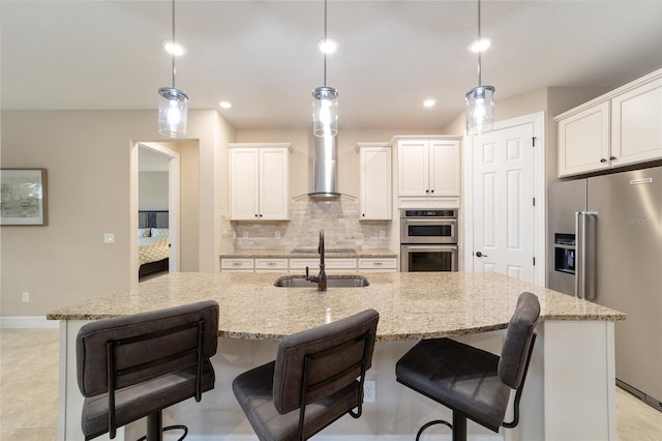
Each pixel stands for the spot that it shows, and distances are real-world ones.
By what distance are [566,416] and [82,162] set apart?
483 cm

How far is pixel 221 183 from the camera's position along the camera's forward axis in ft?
11.8

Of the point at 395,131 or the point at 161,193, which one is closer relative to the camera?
the point at 395,131

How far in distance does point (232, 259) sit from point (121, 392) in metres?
2.55

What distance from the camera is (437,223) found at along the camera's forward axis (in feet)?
11.6

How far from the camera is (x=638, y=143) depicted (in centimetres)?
209

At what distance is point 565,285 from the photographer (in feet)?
8.31

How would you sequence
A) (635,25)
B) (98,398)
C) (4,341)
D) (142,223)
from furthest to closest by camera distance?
(142,223) → (4,341) → (635,25) → (98,398)

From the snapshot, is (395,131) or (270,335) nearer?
(270,335)

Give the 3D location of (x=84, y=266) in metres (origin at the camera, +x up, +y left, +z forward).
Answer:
(-0.56, 2.99, 3.44)

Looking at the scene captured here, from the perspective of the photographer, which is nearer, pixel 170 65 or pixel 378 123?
pixel 170 65

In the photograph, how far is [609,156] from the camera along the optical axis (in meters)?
2.30

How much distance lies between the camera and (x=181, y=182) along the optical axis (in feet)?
14.8

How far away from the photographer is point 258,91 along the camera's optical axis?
294cm

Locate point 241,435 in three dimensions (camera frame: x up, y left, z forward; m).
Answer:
(-1.22, 0.51, 1.61)

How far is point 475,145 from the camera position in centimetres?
327

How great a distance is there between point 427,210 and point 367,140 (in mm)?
1415

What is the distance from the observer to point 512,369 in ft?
3.01

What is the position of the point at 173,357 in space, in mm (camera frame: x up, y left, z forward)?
(-472, 543, 976)

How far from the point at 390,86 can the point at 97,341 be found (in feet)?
9.57

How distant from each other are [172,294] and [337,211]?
112 inches

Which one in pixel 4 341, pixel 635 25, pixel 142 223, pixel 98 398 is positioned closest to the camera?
pixel 98 398

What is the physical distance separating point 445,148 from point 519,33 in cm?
160
